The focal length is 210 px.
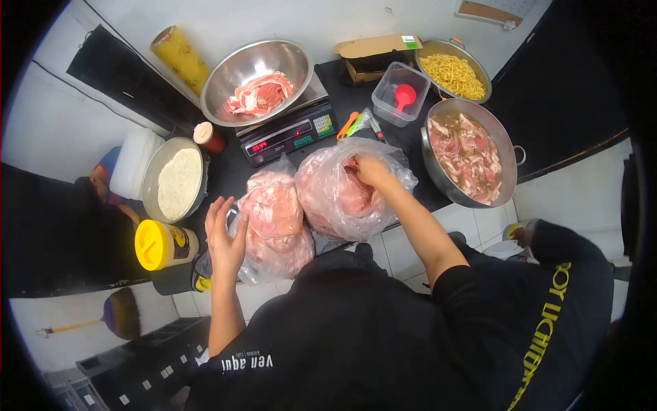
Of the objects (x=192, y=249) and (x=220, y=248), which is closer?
(x=220, y=248)

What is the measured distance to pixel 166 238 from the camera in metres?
0.51

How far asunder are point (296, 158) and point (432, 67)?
727 mm

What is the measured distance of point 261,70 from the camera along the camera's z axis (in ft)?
1.94

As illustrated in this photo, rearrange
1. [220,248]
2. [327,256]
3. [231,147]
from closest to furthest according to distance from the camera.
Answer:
[220,248]
[327,256]
[231,147]

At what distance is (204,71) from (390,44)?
2.213 ft

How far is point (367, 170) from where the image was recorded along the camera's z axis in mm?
477

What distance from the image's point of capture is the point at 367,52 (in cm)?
55.6

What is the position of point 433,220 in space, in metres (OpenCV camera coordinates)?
(0.227, 0.023, 0.369)

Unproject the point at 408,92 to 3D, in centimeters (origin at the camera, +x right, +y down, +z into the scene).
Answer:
(35.8, -46.0, 68.8)

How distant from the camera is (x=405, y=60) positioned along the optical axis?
66.2 centimetres

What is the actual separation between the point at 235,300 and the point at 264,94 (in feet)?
1.96

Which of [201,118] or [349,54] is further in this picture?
[201,118]

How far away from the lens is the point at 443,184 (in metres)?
0.60

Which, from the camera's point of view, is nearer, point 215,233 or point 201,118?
point 215,233

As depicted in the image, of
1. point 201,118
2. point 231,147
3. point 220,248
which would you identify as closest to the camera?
point 220,248

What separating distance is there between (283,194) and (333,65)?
2.028 feet

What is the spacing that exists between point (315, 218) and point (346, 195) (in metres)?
0.11

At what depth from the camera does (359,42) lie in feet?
1.82

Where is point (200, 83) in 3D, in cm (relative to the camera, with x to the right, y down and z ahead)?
(-42.7, -45.3, 56.9)

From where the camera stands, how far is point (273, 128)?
0.66 metres

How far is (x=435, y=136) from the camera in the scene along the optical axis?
23.14 inches

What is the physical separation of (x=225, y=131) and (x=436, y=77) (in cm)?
91.8
